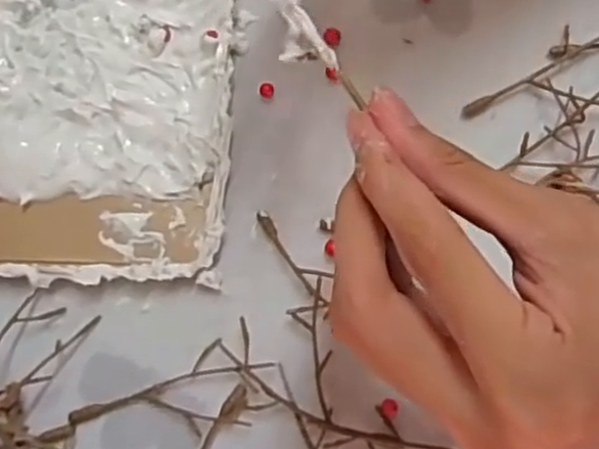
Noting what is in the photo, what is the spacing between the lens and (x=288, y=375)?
30.5cm

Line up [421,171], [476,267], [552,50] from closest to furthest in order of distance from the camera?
[476,267], [421,171], [552,50]

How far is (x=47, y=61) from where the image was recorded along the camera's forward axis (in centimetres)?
32.5

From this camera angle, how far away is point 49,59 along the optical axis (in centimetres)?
32.5

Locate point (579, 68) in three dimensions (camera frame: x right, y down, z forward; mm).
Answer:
(122, -68, 308)

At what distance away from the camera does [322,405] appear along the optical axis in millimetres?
301

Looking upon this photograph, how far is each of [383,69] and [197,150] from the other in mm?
88

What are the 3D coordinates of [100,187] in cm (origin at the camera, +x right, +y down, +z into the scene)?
(-8.3, -1.7, 32.0)

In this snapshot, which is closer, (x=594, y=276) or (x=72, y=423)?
(x=594, y=276)

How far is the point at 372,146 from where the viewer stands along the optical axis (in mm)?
199

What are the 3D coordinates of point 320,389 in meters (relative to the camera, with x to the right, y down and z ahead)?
(0.009, 0.063, 0.303)

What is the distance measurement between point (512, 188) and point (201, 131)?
0.153 meters

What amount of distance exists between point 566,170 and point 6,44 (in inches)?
9.72

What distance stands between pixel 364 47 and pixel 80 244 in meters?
0.147

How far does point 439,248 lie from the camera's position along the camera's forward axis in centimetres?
18.3

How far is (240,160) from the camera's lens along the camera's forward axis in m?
0.319

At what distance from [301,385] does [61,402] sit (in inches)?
3.78

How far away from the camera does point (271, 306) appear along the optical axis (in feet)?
1.007

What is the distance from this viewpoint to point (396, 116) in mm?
208

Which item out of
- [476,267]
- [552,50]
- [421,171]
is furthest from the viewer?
[552,50]

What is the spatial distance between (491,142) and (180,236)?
0.451ft

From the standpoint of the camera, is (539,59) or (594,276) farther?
(539,59)

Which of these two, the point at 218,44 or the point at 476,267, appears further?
the point at 218,44
